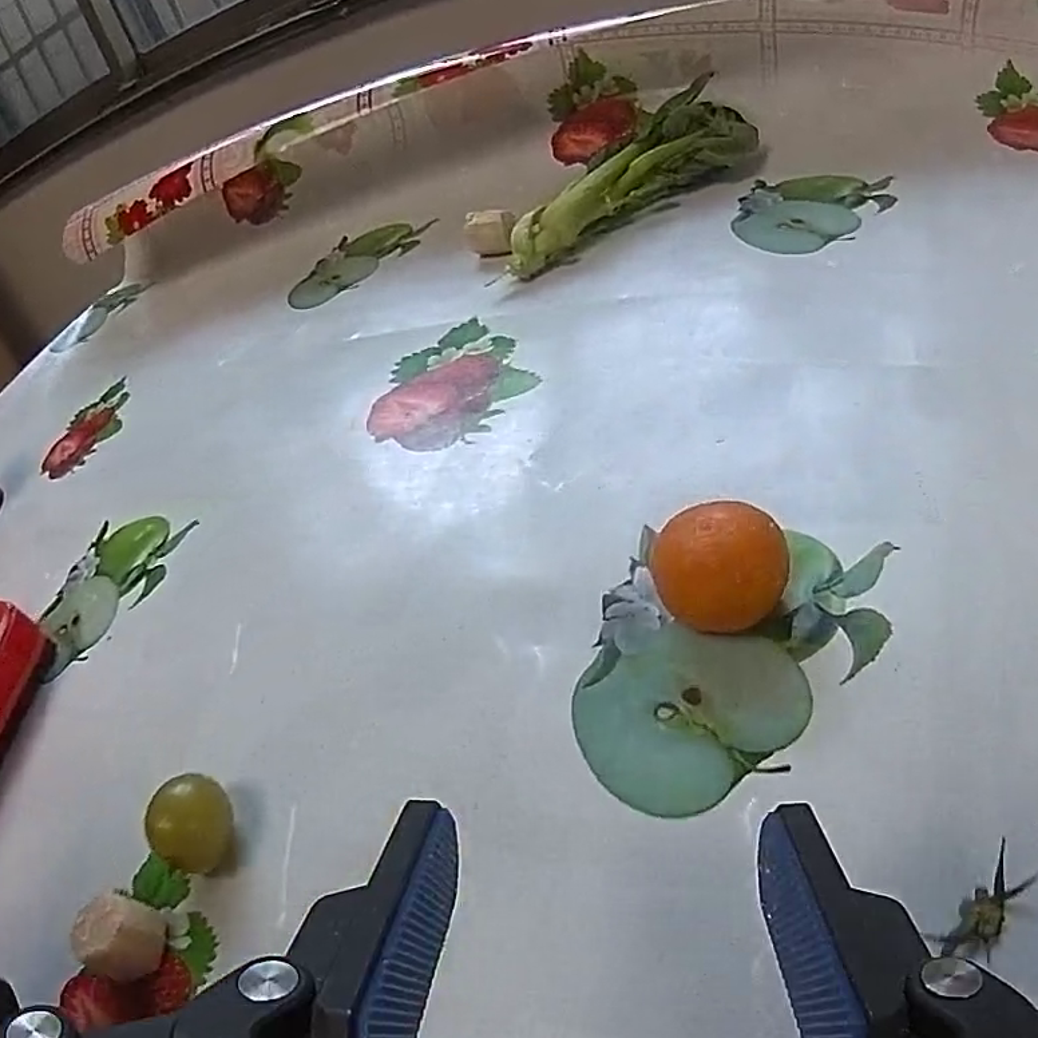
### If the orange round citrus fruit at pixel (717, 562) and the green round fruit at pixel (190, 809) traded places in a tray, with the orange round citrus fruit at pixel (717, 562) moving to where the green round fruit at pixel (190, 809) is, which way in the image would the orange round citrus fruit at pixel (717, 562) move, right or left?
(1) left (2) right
1

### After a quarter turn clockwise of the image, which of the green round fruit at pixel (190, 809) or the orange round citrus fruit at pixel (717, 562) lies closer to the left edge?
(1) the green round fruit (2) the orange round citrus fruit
1

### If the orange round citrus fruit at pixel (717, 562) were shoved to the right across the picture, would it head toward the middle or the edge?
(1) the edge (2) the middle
1

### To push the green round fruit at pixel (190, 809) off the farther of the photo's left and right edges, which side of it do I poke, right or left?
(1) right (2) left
2

